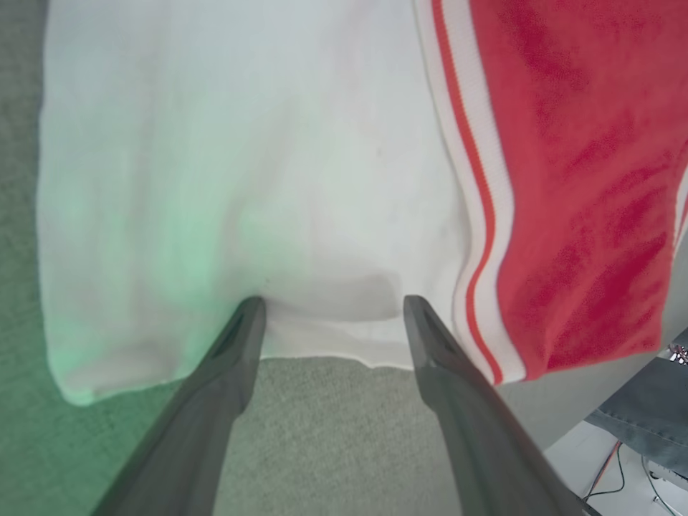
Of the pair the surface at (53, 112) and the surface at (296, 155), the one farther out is the surface at (296, 155).
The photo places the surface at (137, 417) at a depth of 9.5 centimeters.
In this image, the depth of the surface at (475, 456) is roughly 6.3 centimeters.
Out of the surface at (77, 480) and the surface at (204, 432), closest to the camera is the surface at (204, 432).
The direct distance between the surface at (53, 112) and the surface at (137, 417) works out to 7.8 centimeters.
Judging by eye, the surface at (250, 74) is 7.9 centimeters from the camera.
